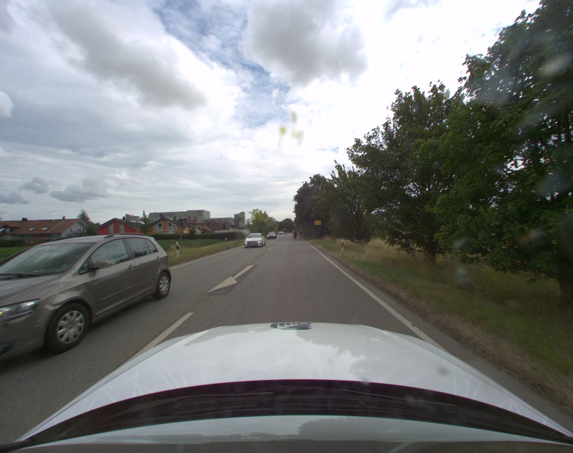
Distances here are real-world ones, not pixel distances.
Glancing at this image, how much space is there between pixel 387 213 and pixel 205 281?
7545 mm

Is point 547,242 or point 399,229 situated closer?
point 547,242

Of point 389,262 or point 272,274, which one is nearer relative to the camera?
point 272,274

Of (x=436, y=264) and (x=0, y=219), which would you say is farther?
(x=0, y=219)

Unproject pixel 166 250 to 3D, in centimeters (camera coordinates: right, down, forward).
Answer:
(-313, 61, 654)

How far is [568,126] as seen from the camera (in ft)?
13.7

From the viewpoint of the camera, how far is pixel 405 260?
9167 millimetres

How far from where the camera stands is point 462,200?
5.51 m

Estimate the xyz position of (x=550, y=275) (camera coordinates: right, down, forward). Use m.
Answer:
(5.27, 0.97, 4.95)

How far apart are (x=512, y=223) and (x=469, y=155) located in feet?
5.00

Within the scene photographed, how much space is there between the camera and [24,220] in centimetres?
6432

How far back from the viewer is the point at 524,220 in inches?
179

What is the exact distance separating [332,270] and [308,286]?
2825mm

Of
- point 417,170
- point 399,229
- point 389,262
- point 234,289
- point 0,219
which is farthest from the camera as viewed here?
point 0,219

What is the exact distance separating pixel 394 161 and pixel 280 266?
229 inches

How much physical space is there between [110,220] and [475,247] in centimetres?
7245

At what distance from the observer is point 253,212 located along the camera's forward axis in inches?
2355

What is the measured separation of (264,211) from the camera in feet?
227

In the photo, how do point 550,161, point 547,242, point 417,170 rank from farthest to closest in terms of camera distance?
1. point 417,170
2. point 547,242
3. point 550,161

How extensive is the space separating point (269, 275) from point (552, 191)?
22.7ft

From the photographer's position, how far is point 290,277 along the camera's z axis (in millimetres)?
8085

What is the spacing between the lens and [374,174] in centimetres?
1033

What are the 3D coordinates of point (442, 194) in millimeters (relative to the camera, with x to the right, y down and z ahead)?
(3707, -740, 5928)
